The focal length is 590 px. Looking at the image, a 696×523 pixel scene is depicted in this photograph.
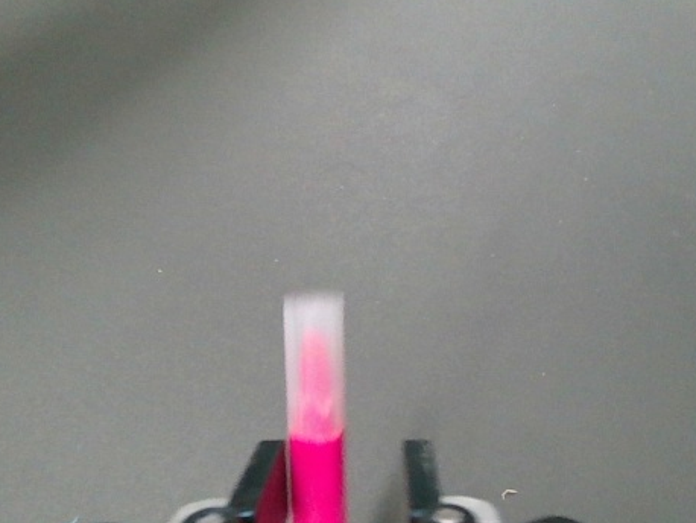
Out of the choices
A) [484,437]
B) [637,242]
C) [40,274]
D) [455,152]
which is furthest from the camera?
[455,152]

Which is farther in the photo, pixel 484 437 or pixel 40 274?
pixel 40 274

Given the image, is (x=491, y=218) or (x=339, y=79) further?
(x=339, y=79)

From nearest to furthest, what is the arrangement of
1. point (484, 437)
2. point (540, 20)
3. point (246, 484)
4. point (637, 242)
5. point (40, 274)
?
1. point (246, 484)
2. point (484, 437)
3. point (40, 274)
4. point (637, 242)
5. point (540, 20)

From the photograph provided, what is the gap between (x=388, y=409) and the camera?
0.30 m

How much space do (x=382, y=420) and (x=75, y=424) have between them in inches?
5.81

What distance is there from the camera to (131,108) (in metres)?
0.41

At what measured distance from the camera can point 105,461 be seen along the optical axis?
27.6 cm

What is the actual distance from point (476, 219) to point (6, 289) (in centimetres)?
27.7

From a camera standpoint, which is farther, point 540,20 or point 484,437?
point 540,20

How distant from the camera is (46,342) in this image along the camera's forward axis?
30.8 cm

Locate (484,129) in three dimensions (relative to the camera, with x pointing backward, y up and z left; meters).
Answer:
(-0.438, 0.098, -0.102)

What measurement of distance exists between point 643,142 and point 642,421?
238 millimetres

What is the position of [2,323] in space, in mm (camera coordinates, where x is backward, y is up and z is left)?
(-313, -32, 178)

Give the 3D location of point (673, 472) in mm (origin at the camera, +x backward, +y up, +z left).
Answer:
(-292, -109, -170)

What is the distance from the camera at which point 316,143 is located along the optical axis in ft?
1.35

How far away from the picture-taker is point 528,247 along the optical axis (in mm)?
374

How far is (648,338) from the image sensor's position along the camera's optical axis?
1.115 feet

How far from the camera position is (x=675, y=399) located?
1.041 feet

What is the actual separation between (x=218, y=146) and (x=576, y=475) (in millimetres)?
296

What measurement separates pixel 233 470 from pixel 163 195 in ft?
0.59

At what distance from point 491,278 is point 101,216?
23.7 centimetres

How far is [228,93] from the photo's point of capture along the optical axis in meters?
0.43
